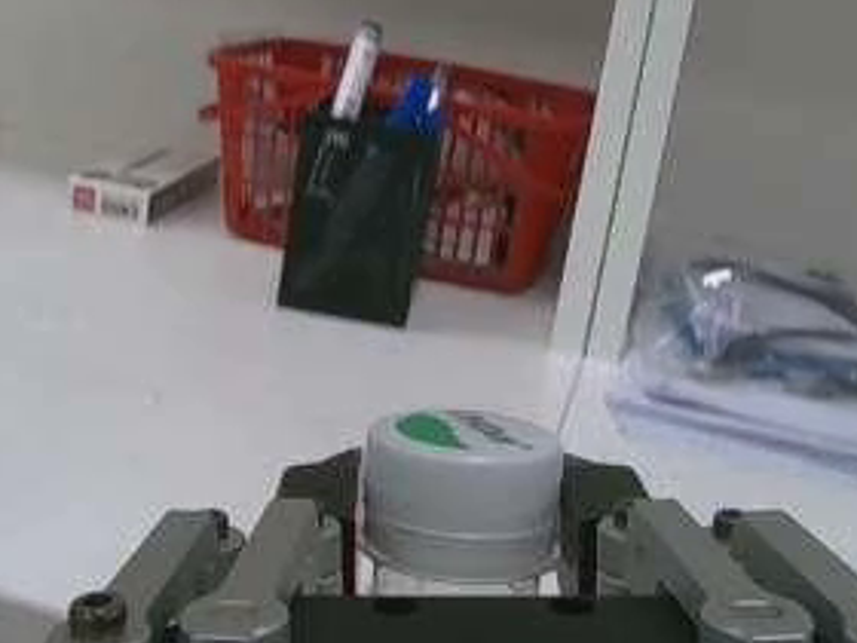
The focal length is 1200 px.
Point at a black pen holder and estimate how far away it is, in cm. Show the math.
Location: (365, 176)
Opposite edges: (342, 317), (375, 118)
Span in pixels = √((375 − 342)² + (317 − 118)²) = 202 px
Physical span ≈ 11.0 cm
Depth = focal length × physical span / span in pixels = 1200 × 11.0 / 202 = 65.3 cm
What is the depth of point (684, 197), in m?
0.860
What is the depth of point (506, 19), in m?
0.861
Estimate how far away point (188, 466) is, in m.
0.456
